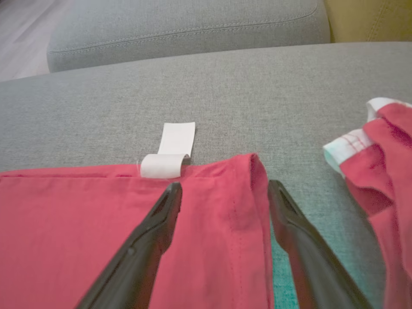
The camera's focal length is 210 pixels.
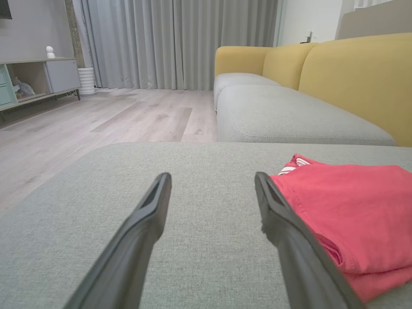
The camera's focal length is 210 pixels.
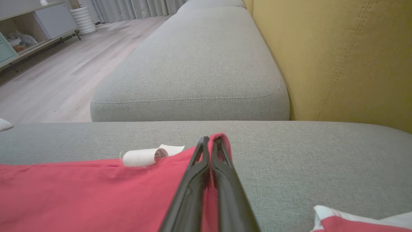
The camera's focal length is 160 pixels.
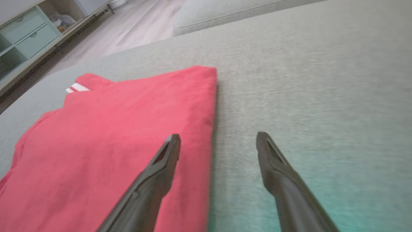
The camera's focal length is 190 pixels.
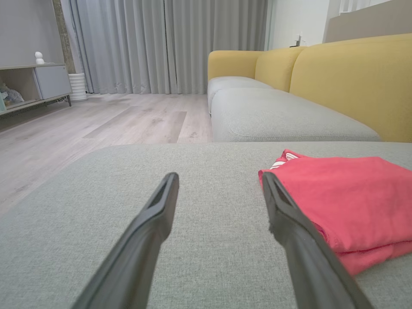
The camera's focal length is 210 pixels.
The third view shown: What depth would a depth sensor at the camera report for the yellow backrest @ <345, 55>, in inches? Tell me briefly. Roughly 10.6 inches from the viewpoint.
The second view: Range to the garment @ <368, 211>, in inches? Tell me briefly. Approximately 8.1 inches.
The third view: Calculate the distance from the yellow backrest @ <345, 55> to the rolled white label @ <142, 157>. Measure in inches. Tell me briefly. About 13.7 inches.
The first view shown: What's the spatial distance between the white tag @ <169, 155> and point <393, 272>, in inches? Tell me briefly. Around 4.9 inches, point to point.
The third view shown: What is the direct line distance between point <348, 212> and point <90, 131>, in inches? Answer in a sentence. That's roughly 14.8 inches.
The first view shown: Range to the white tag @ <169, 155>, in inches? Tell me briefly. Estimated at 5.5 inches.
